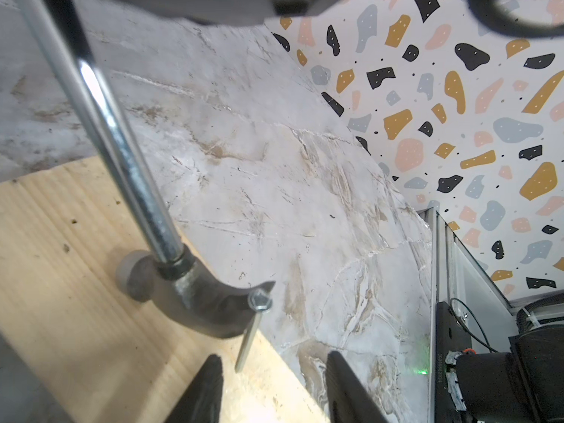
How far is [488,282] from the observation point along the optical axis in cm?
53.0

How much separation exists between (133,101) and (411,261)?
38.2cm

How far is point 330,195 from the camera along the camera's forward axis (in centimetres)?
31.6

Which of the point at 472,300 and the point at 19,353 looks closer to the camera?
the point at 19,353

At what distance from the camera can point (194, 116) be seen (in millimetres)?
235

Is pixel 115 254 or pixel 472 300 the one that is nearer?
pixel 115 254

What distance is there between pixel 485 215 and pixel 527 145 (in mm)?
127

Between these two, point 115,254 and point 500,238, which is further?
point 500,238

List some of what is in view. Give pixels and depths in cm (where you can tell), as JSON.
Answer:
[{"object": "wood block", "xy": [36, 261], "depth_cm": 9.6}, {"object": "nail", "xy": [253, 327]}]

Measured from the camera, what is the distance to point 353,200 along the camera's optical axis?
0.344 meters

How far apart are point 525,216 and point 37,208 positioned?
636mm

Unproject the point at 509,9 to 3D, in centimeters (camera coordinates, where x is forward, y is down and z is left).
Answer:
(35.0, -24.6, -29.6)

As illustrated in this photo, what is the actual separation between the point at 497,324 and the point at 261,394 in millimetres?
527

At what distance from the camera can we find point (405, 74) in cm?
42.6

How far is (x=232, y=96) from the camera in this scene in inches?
11.10

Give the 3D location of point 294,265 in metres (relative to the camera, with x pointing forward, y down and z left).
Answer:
(0.231, 0.048, -0.011)

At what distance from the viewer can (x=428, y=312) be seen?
338 millimetres

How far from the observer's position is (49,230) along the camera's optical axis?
103mm
